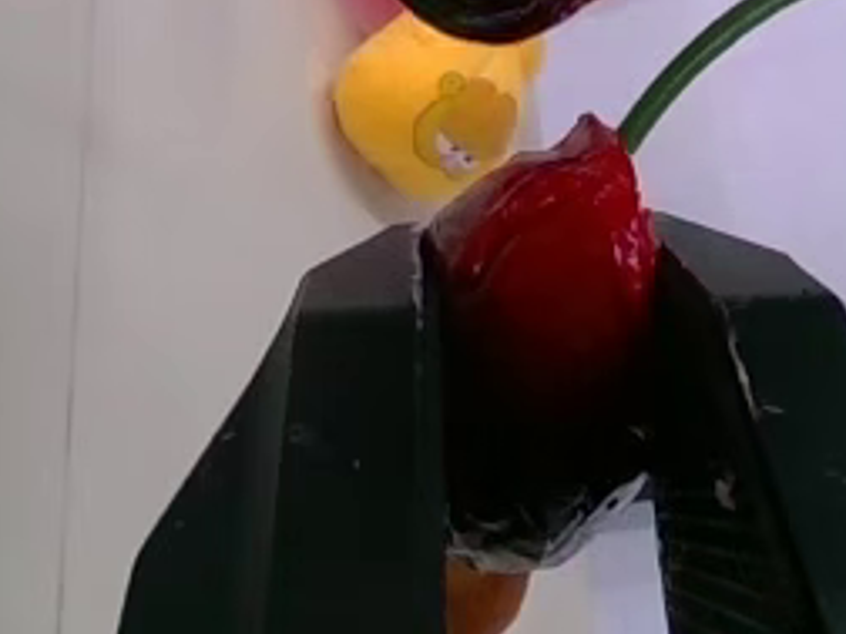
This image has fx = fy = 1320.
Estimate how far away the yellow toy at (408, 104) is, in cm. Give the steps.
Real size ≈ 7.7 cm
Edge pixels: (333, 89), (514, 127)
Apparent size = sqrt((514 - 333)^2 + (127 - 89)^2) = 185 px
Distance from the camera = focal length * real size / apparent size = 1320 * 7.7 / 185 = 54.9 cm
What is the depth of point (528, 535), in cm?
8.7
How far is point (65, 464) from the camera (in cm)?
34.0
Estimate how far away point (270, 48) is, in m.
0.499
